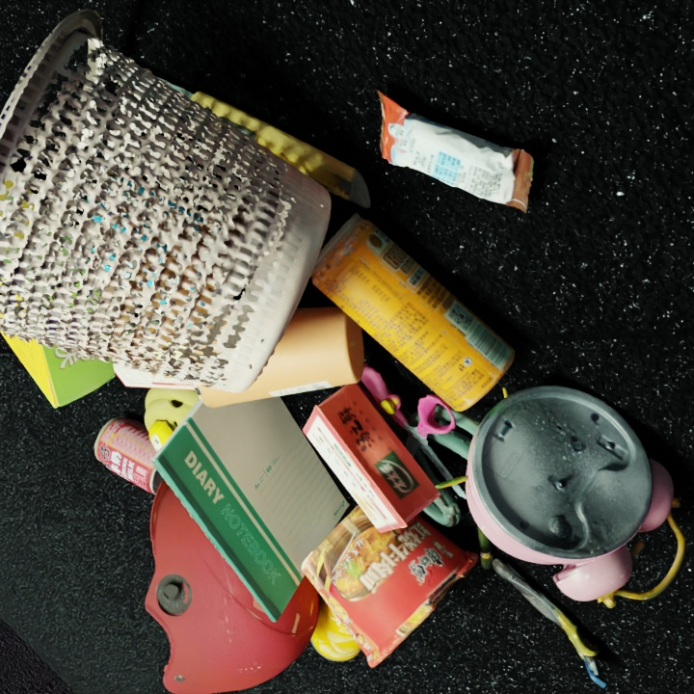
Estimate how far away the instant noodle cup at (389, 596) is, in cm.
80.6
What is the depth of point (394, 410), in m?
0.675
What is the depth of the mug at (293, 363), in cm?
68.6
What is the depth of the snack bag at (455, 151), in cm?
51.4
